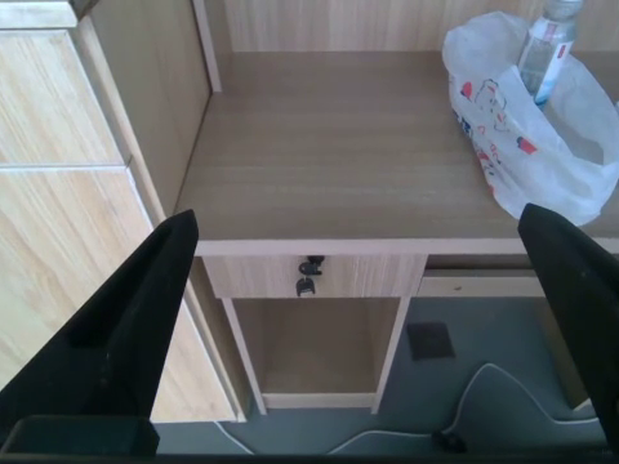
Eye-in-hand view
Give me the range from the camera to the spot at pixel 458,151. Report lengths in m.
0.599 m or so.
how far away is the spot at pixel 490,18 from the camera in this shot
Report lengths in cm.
It's about 61.2 cm away.
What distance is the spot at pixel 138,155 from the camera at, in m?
About 0.431 m.
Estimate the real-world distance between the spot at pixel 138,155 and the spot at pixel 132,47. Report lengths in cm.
roughly 10.3 cm
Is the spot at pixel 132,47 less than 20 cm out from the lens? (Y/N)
N
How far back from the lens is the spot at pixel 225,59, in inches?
28.8 in, roughly.
